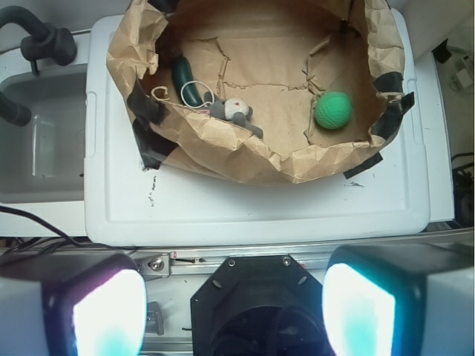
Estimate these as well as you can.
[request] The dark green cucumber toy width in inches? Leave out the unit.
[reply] 0.9
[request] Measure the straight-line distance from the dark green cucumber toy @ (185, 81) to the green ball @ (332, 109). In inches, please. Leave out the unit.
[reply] 6.7
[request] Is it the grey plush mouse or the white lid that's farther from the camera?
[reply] white lid
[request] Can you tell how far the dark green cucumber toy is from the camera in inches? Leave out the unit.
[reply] 10.9
